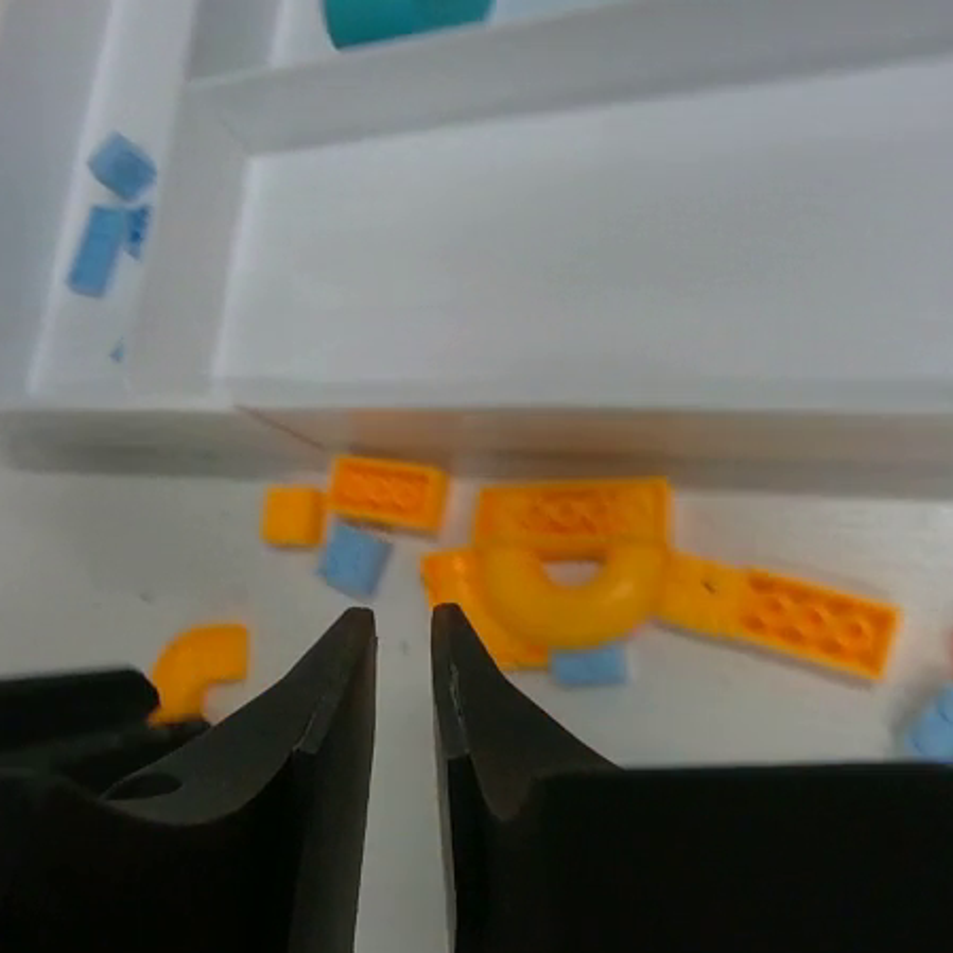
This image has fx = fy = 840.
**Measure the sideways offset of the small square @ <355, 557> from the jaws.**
1.5 cm left

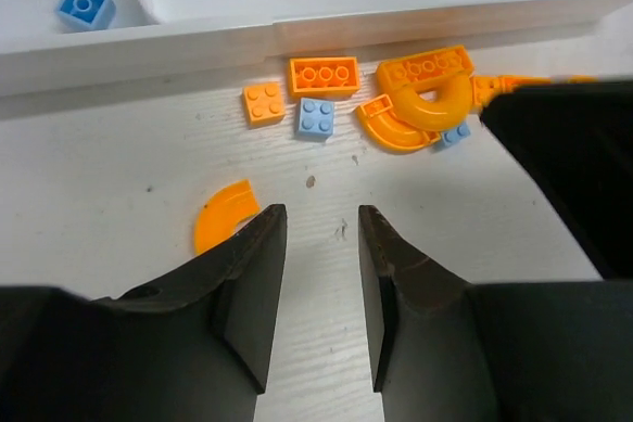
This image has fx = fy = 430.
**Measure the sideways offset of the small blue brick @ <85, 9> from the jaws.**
10.0 cm left

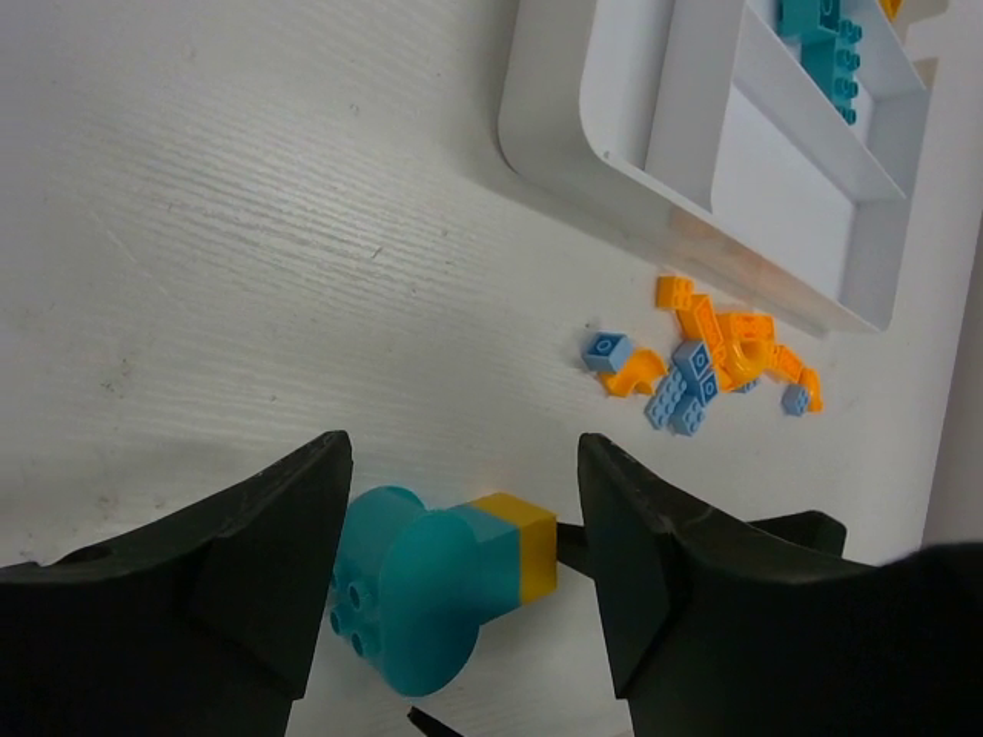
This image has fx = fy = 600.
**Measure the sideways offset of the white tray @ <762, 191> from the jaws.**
16.6 cm right

